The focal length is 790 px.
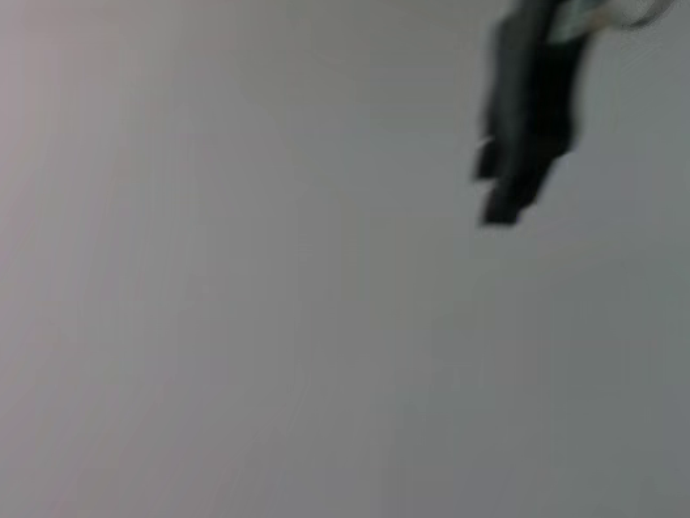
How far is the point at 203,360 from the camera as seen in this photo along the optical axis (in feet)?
1.58

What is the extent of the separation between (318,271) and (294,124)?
10.8cm

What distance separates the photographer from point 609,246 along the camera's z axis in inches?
18.66

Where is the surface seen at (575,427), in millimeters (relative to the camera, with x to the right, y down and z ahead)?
(127, 93, 436)

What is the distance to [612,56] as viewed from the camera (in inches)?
20.61

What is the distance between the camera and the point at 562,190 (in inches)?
19.37

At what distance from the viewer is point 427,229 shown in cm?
49.5

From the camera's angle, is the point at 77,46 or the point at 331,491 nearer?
the point at 331,491

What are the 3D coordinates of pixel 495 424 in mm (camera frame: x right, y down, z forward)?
(85, 93, 443)

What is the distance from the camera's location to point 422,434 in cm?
44.7

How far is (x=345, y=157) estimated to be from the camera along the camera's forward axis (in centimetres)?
52.2

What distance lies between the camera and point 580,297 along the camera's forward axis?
1.524 feet

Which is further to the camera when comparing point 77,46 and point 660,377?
point 77,46

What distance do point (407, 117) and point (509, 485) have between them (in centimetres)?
24.3

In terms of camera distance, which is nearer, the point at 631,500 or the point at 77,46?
the point at 631,500

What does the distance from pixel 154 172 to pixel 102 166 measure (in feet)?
0.12

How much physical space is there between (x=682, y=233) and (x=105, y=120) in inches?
15.09

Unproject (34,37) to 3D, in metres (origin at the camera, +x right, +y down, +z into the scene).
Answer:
(-0.226, -0.161, 0.596)

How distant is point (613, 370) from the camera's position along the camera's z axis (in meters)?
0.45

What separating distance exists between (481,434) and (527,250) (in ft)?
0.38

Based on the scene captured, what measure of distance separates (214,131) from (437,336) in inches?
8.19
